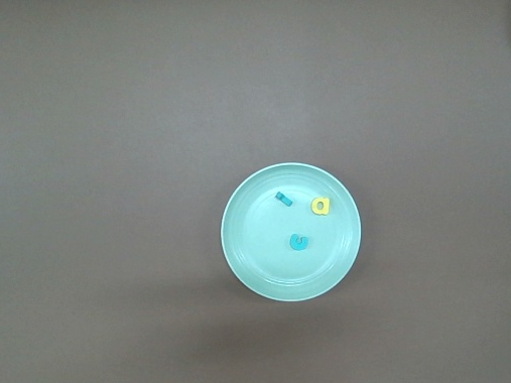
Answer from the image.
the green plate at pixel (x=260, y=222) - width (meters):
0.197
